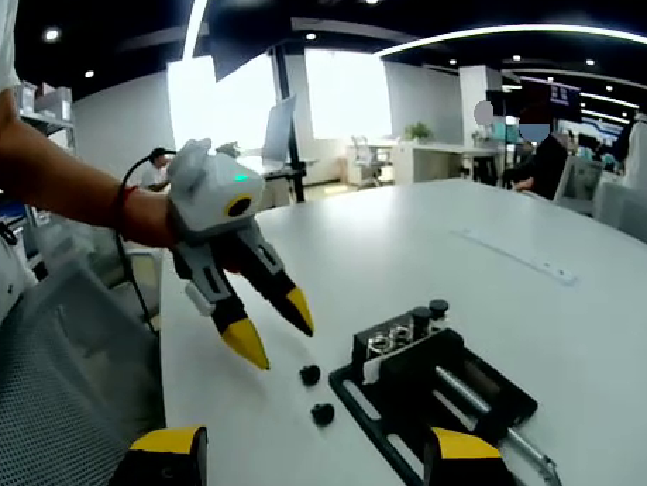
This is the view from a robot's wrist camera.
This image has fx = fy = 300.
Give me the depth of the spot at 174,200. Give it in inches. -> About 9.1 in
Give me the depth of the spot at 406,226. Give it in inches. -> About 26.1 in
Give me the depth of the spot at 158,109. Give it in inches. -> About 145.4 in
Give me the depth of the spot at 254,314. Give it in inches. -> About 14.9 in
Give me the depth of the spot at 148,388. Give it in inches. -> About 10.5 in
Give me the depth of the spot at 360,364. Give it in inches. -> About 9.8 in
